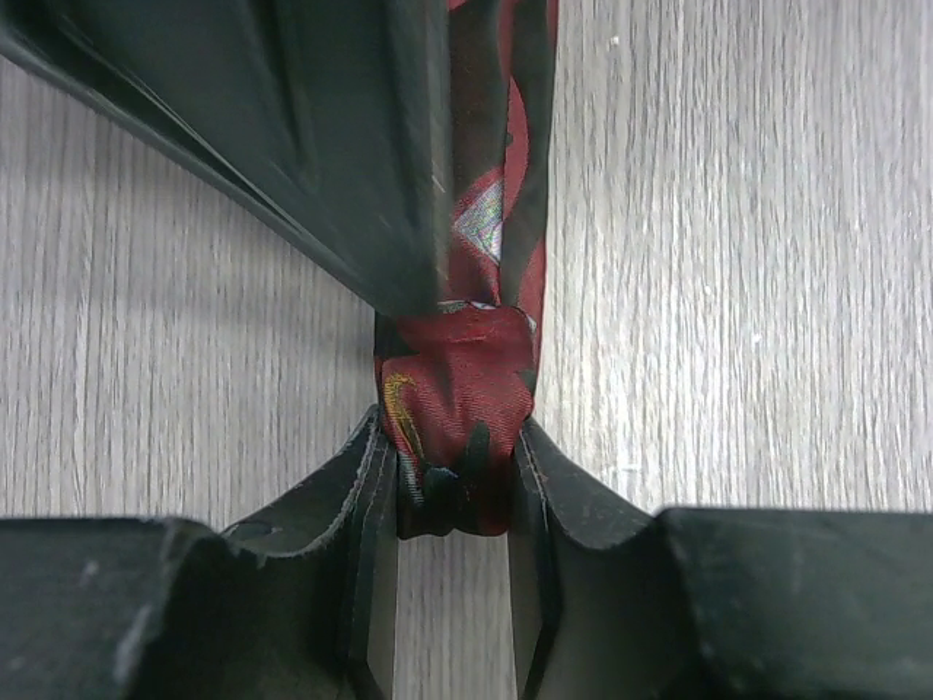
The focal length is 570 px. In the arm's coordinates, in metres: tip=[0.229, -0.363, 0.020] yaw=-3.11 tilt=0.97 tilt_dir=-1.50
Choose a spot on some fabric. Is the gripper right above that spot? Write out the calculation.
Fabric: pixel (455, 368)
Spot straight below the gripper: (455, 423)
Gap right in the picture ≈ 0.002 m
Gap up in the picture ≈ 0.012 m
Picture right, in the arm's axes = (cos(yaw), sin(yaw)) = (cos(-3.11), sin(-3.11)) = (-1.000, -0.032)
Picture up, in the arm's axes = (-sin(yaw), cos(yaw)) = (0.032, -1.000)
Move = gap right × picture right + gap up × picture up = 0.002 × (-1.000, -0.032) + 0.012 × (0.032, -1.000) = (-0.002, -0.012) m
Goal = tip + move = (0.229, -0.363) + (-0.002, -0.012) = (0.227, -0.375) m
Distance to move = √((-0.002)² + (-0.012)²) = 0.012 m
Lined up (within 0.02 m)? 0.012 < 0.02, so yes
